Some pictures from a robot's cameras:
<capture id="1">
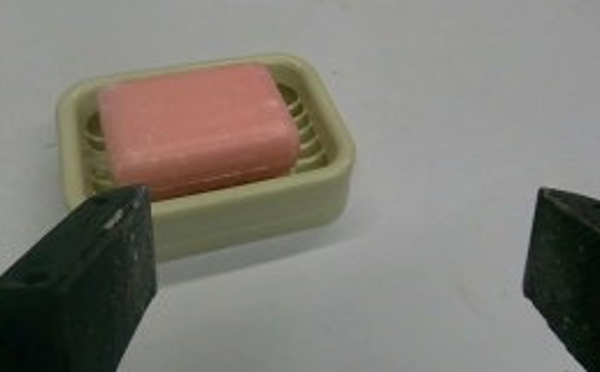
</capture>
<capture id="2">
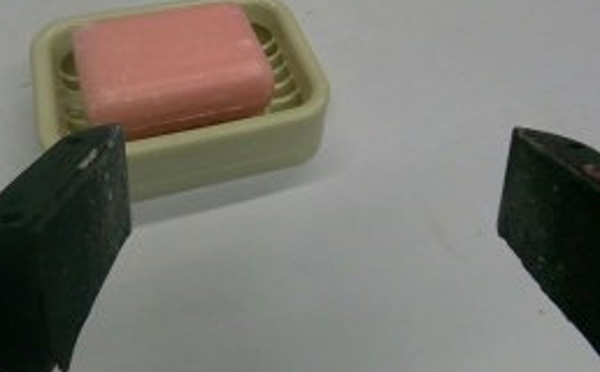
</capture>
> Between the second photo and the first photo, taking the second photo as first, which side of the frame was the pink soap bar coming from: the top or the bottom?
the top
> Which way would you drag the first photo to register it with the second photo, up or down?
up
